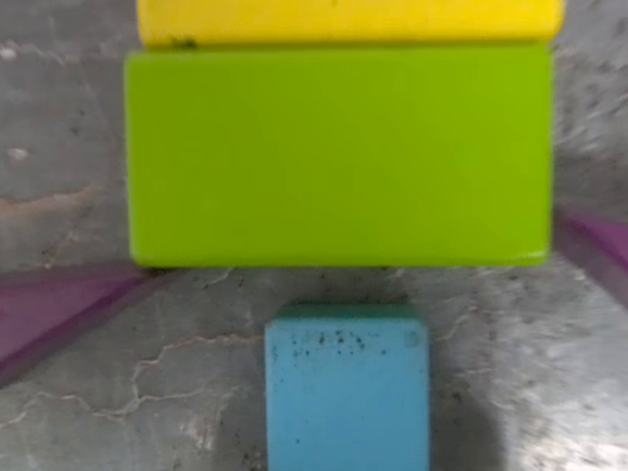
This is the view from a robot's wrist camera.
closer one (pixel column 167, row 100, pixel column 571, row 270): pixel column 167, row 100
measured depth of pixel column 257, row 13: 7.4 centimeters
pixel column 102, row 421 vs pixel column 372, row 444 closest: pixel column 372, row 444
